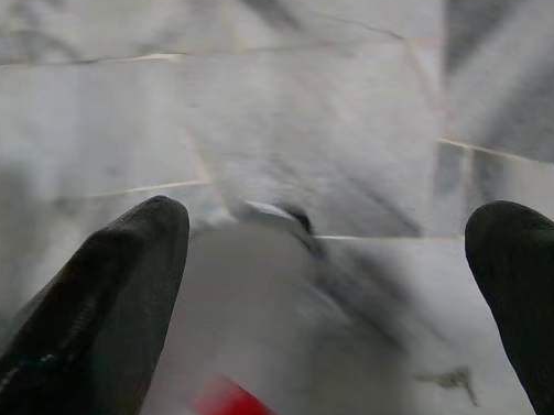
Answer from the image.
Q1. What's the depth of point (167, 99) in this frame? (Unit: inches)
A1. 25.4in, roughly.

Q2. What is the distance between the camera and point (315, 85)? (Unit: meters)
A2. 0.629m or so.

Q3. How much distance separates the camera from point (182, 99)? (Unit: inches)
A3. About 25.3in.

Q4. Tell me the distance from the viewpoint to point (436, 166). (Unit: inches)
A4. I'd estimate 24.4in.

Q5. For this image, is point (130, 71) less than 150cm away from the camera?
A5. Yes.

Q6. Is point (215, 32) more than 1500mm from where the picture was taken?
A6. No.

